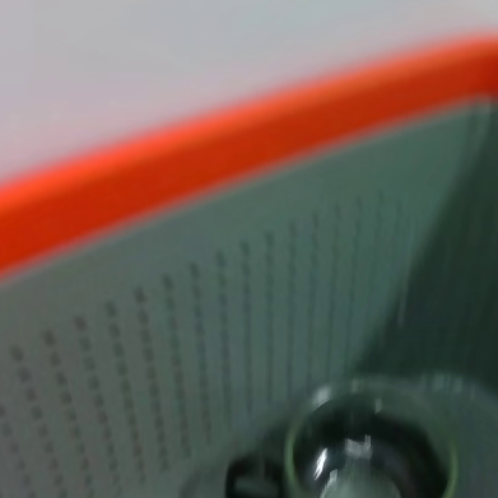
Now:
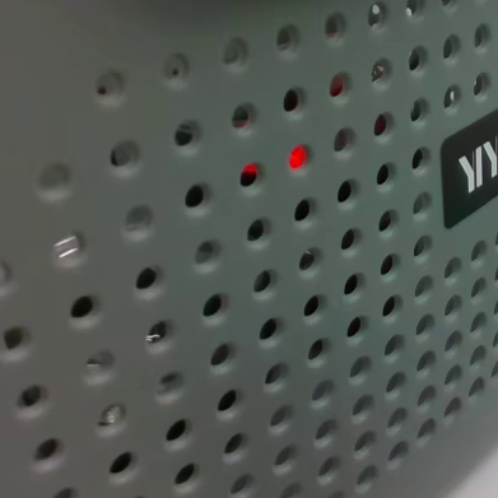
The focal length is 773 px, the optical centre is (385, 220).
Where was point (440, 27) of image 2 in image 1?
out of view
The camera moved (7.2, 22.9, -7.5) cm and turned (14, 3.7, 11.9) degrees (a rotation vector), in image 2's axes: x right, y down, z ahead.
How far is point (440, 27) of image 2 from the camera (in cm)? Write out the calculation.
In image 1: out of view, so can't triangulate
Depth by eye ≈ 14.9 cm
